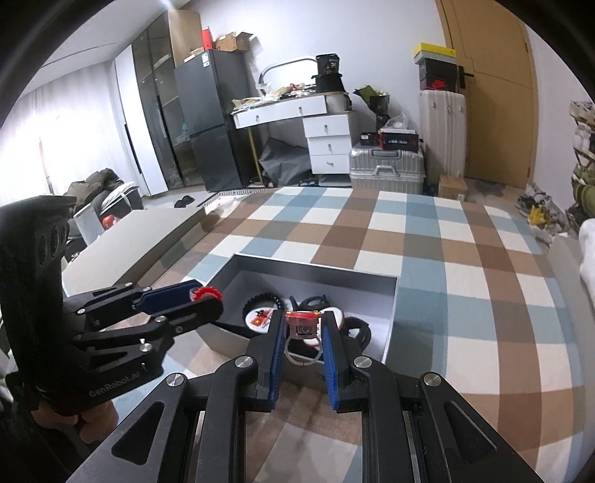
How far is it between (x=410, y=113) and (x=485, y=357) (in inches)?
76.01

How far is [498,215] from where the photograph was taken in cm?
35.4

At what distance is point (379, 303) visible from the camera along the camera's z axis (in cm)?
21.5

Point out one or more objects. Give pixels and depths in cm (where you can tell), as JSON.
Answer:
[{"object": "similar red-topped ring", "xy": [302, 327]}, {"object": "badges", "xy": [261, 317], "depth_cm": 23.0}]

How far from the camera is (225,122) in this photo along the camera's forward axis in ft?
5.325

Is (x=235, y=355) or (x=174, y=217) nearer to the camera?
(x=235, y=355)

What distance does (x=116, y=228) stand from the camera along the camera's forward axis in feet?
1.704

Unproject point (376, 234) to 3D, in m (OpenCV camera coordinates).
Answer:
(0.116, -0.038, 0.357)

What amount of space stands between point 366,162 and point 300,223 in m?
1.080

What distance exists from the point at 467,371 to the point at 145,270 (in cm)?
48.6

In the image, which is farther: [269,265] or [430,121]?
[430,121]

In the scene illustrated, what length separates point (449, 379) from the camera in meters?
0.159

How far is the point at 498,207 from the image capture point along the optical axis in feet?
3.750

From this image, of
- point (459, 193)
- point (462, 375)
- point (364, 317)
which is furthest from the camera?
point (459, 193)

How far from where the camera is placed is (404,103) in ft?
4.620

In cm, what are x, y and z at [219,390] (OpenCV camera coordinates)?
(-2.7, 4.2, 6.1)

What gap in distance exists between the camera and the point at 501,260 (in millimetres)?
258

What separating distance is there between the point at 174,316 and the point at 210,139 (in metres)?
2.127
